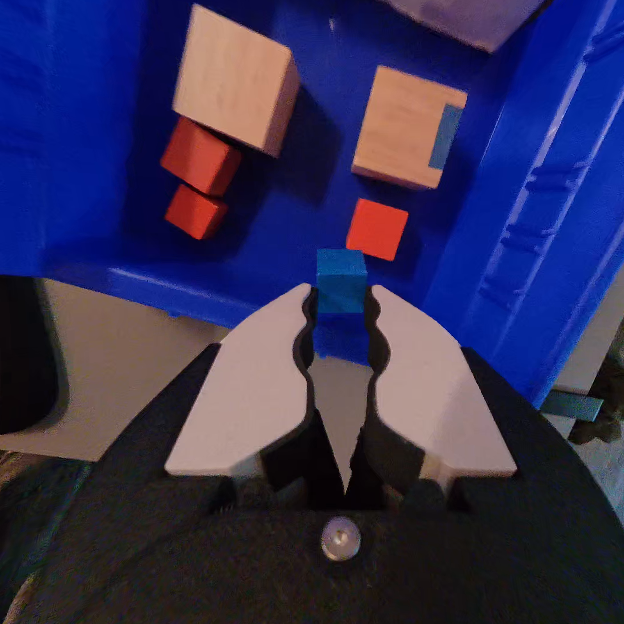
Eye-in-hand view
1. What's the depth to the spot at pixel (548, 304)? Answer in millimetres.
The spot at pixel (548, 304) sits about 107mm away.
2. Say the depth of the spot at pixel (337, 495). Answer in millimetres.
Its depth is about 213mm.
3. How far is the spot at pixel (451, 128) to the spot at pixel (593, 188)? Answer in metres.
roughly 0.060m
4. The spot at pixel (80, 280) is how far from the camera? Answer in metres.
About 0.160m.
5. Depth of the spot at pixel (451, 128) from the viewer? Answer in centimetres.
It's roughly 13.4cm from the lens.
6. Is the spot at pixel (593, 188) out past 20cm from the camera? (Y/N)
N
